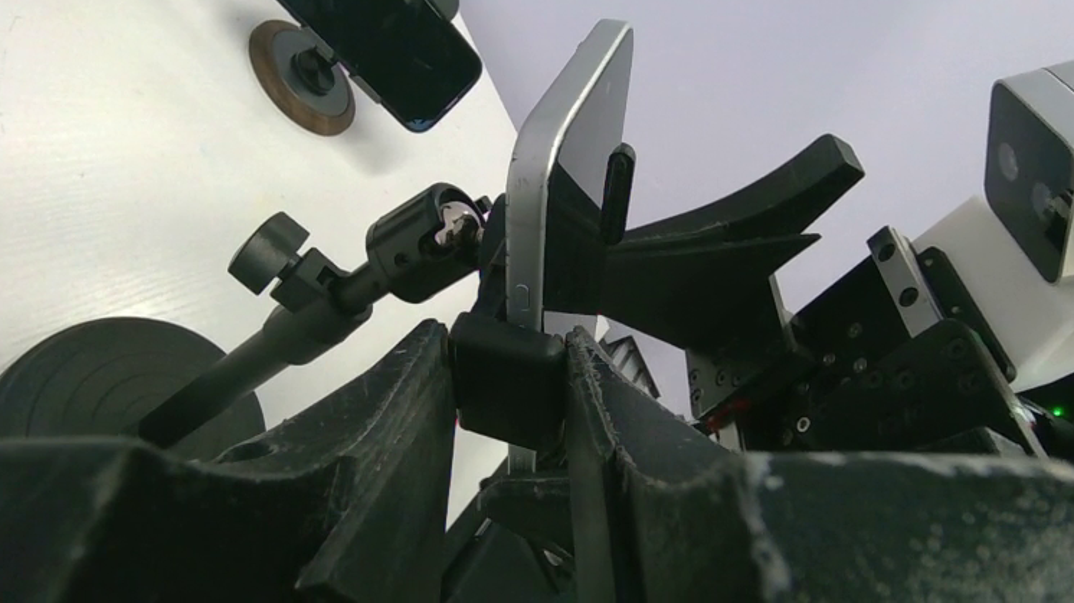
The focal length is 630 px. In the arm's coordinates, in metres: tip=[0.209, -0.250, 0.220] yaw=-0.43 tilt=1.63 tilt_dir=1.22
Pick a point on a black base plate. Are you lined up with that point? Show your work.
Black base plate: pixel (102, 372)
Going straight down, the gripper lands at: (509, 333)
Error right in the image ≈ -0.020 m
Error up in the image ≈ 0.057 m (measured parallel to the ground, though from here the point appears below the landing spot)
Image right, in the arm's axes = (cos(yaw), sin(yaw)) = (cos(-0.43), sin(-0.43)) = (0.909, -0.417)
Image up, in the arm's axes = (-sin(yaw), cos(yaw)) = (0.417, 0.909)
Move = error right * image right + error up * image up = -0.020 * (0.909, -0.417) + 0.057 * (0.417, 0.909) = (0.006, 0.060) m
Target = tip + move = (0.209, -0.250) + (0.006, 0.060) = (0.215, -0.190) m
Length of the move = sqrt(0.006^2 + 0.060^2) = 0.060 m
Lined up (within 0.02 m)? 0.060 >= 0.02, so no
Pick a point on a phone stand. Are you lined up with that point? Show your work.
Phone stand: pixel (303, 78)
Going straight down, the gripper lands at: (509, 333)
Error right in the image ≈ -0.007 m
Error up in the image ≈ 0.319 m
Image right, in the arm's axes = (cos(yaw), sin(yaw)) = (cos(-0.43), sin(-0.43)) = (0.909, -0.417)
Image up, in the arm's axes = (-sin(yaw), cos(yaw)) = (0.417, 0.909)
Move = error right * image right + error up * image up = -0.007 * (0.909, -0.417) + 0.319 * (0.417, 0.909) = (0.127, 0.293) m
Target = tip + move = (0.209, -0.250) + (0.127, 0.293) = (0.336, 0.043) m
Length of the move = sqrt(0.127^2 + 0.293^2) = 0.319 m
Lined up (within 0.02 m)? 0.319 >= 0.02, so no
